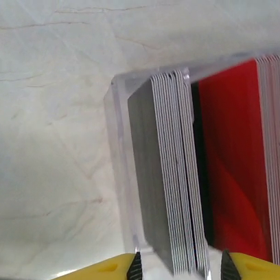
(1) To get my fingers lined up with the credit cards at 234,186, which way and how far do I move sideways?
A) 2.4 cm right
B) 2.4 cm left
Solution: A
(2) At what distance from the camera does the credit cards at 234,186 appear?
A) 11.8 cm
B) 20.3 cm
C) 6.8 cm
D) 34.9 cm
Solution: A
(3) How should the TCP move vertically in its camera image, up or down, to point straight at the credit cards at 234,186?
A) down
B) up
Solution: B
